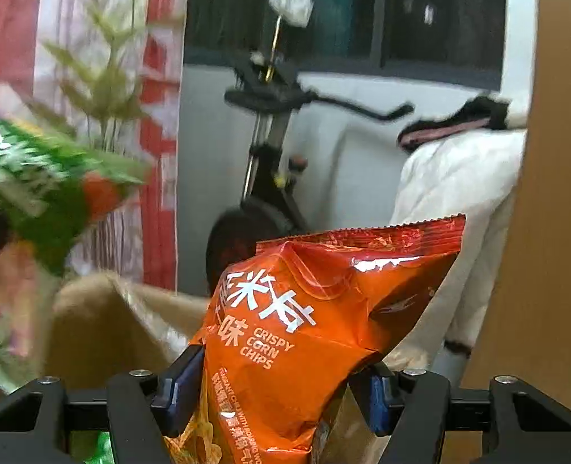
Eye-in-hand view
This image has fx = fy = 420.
Determine whether pixel [127, 0] or pixel [354, 199] is closer to the camera.
A. pixel [354, 199]
B. pixel [127, 0]
B
distance camera pixel [95, 269]
A. 92.6 inches
B. 41.7 inches
C. 62.1 inches
B
I'd like the distance from the camera to pixel [266, 219].
A. 27.6 inches
B. 8.6 inches
C. 49.7 inches
D. 15.4 inches
C
